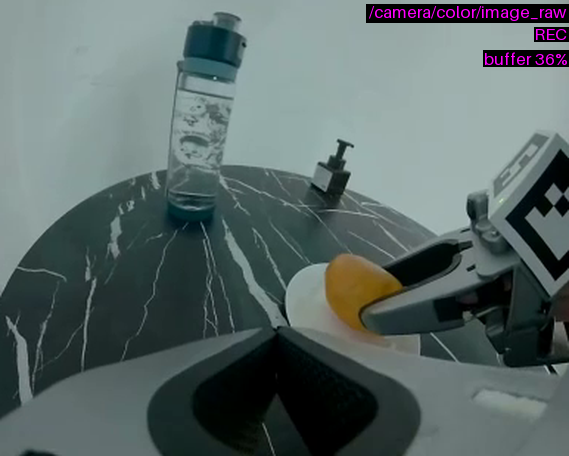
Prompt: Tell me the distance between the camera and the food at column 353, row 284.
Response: 18.5 centimeters.

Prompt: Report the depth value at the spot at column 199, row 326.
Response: 17.2 centimeters.

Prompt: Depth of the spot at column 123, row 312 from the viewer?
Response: 15.6 centimeters.

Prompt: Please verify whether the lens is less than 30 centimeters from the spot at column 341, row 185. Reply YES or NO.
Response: NO.

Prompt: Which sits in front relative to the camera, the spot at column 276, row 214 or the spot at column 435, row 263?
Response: The spot at column 435, row 263.

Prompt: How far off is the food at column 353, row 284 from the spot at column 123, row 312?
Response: 19.7 centimeters.

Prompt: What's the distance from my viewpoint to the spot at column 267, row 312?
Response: 20.7 centimeters.

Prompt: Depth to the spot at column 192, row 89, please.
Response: 20.8 centimeters.

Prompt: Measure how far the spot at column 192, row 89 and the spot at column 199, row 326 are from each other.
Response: 24.1 centimeters.

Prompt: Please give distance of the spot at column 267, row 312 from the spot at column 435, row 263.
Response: 17.3 centimeters.

